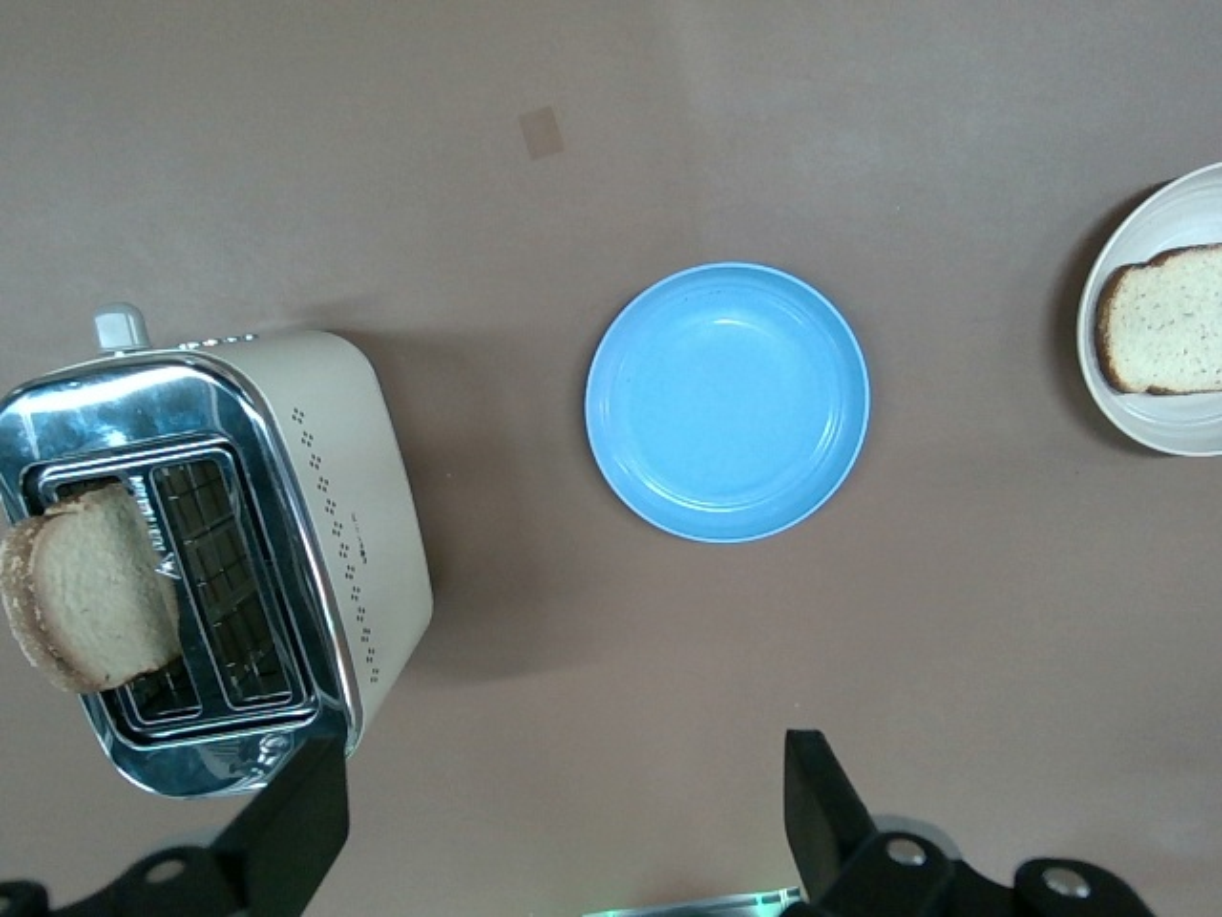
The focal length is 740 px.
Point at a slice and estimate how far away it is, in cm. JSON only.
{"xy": [84, 595], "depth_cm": 36.5}
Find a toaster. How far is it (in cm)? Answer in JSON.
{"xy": [354, 518], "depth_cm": 44.0}
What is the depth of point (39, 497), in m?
0.378
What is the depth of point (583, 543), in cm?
57.2
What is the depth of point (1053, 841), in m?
0.631
